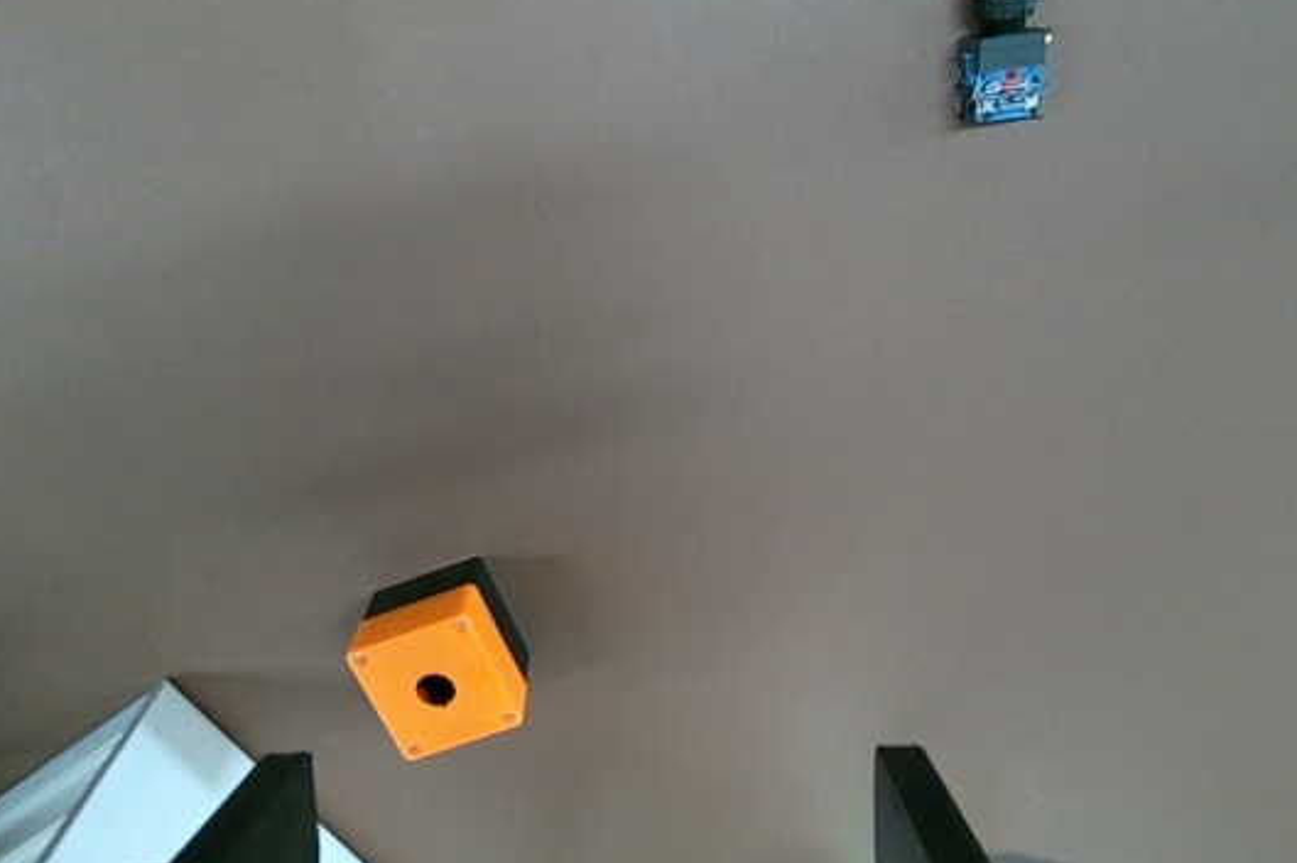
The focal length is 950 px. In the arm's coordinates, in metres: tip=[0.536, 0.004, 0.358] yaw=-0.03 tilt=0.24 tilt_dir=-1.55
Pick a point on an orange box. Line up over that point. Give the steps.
Orange box: at (437, 655)
Going straight down, the gripper lands at: (619, 295)
Offset right in the picture ≈ -0.102 m
Offset up in the picture ≈ -0.180 m
Picture right, in the arm's axes = (cos(yaw), sin(yaw)) = (cos(-0.03), sin(-0.03)) = (1.000, -0.030)
Picture up, in the arm's axes = (-sin(yaw), cos(yaw)) = (0.030, 1.000)
Move = offset right × picture right + offset up × picture up = -0.102 × (1.000, -0.030) + (-0.180) × (0.030, 1.000) = (-0.107, -0.177) m
Goal = tip + move = (0.536, 0.004) + (-0.107, -0.177) = (0.429, -0.173) m
Distance to move = √((-0.107)² + (-0.177)²) = 0.207 m
Lined up already (within 0.02 m)? 0.207 ≥ 0.02, so no
